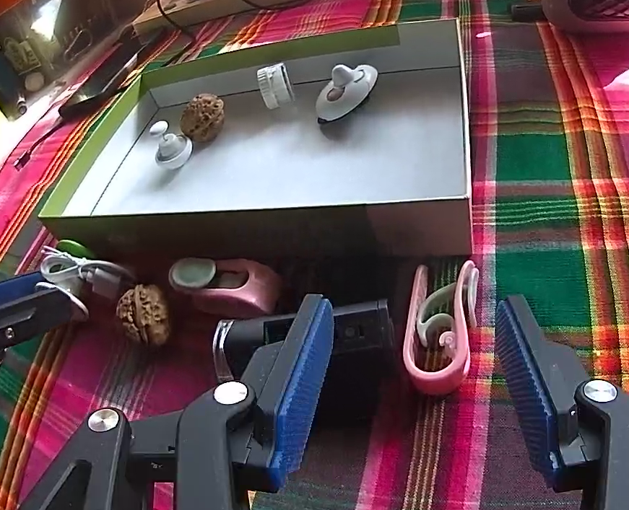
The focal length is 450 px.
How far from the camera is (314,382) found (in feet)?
0.33

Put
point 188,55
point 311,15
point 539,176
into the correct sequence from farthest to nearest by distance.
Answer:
point 188,55 > point 311,15 > point 539,176

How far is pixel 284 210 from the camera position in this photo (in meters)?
0.17

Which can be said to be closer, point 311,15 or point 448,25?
point 448,25

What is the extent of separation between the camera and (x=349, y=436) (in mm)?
148

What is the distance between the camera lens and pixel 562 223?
0.543ft

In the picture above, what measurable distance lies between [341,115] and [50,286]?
183 mm

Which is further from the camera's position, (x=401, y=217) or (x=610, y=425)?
(x=401, y=217)

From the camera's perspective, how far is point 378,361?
5.75 inches

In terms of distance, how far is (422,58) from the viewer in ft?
0.82

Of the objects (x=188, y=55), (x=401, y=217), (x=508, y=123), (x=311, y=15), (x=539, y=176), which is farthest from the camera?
(x=188, y=55)

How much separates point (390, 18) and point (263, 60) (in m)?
0.13

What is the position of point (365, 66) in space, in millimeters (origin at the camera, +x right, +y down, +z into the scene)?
(28, -111, 244)

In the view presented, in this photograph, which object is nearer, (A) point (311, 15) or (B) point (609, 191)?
(B) point (609, 191)

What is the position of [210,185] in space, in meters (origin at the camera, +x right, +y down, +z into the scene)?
(-0.061, -0.038, 0.252)

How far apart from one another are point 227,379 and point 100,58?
0.55m

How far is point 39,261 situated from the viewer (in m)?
0.27

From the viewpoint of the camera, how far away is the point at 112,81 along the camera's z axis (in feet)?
1.29

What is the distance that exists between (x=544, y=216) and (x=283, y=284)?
116 millimetres

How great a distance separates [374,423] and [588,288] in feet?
0.31

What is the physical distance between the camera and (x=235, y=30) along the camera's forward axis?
398 mm

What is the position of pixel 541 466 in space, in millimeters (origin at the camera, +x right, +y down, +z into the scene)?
(40, 42, 70)

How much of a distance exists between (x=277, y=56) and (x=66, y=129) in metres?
0.26
